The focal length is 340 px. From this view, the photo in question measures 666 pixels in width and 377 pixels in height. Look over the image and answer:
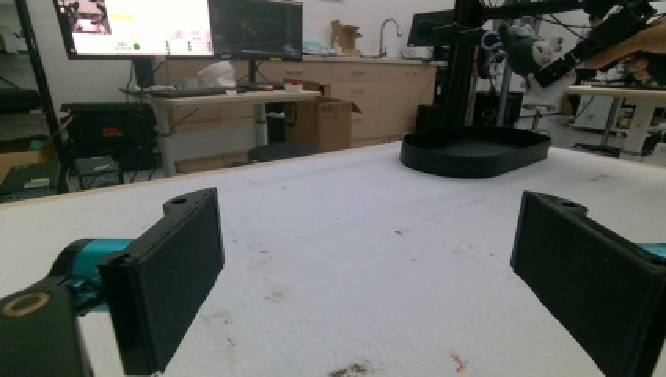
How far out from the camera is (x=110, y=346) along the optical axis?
172 millimetres

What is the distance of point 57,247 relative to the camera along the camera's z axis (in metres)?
0.264

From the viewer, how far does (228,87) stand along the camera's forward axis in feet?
5.724

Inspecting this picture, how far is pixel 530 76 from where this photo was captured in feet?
1.675

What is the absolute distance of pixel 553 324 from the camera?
0.196 m

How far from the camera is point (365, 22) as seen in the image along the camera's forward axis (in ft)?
9.628

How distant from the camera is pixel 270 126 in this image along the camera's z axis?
2282 millimetres

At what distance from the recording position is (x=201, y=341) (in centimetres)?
17.8

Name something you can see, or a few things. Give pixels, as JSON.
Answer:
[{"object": "tray", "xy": [475, 151]}]

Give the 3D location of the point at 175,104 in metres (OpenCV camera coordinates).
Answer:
(-0.643, -0.343, 1.382)

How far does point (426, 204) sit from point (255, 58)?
1.781 m

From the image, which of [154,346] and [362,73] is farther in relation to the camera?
[362,73]

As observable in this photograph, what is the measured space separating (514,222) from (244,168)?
0.339 meters

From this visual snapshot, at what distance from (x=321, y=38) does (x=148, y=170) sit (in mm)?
1683

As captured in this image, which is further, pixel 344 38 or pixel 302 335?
pixel 344 38

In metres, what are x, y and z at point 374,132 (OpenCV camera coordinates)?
(0.363, -0.493, 3.000)

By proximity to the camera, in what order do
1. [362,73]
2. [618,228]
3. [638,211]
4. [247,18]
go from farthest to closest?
[362,73] > [247,18] > [638,211] > [618,228]

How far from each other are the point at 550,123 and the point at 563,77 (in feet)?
11.160
